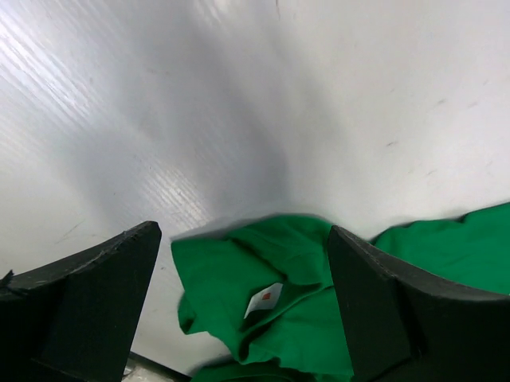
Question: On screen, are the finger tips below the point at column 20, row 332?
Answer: No.

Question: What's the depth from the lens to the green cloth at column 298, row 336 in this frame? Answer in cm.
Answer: Approximately 24.6 cm.

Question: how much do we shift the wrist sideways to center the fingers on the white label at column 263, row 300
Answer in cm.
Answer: 1.3 cm to the right.

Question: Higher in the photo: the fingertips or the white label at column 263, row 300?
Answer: The fingertips.

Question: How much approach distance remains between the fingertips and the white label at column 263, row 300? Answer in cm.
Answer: Approximately 1.1 cm.

